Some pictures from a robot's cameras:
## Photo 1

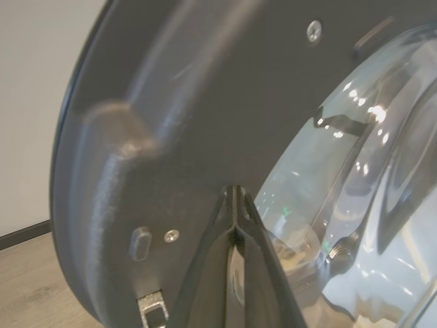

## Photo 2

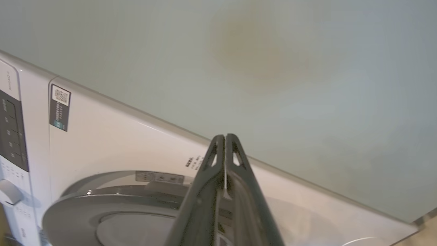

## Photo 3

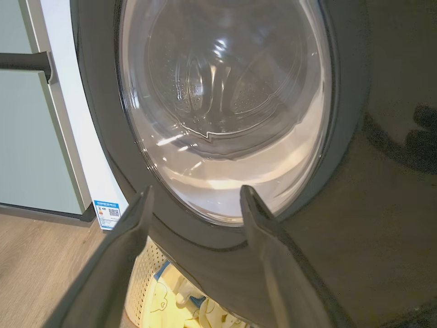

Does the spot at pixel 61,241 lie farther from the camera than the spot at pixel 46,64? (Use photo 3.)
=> Yep
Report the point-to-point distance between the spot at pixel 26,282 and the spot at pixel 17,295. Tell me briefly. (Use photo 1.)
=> Looks like 3.4 cm.
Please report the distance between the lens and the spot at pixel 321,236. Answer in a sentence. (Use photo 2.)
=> That's 38.5 cm.
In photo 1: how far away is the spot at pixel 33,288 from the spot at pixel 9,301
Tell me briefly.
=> 5.4 cm
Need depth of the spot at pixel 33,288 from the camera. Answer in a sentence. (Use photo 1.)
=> That's 58.7 cm.
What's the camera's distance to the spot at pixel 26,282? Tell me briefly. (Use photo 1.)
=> 59.5 cm from the camera.
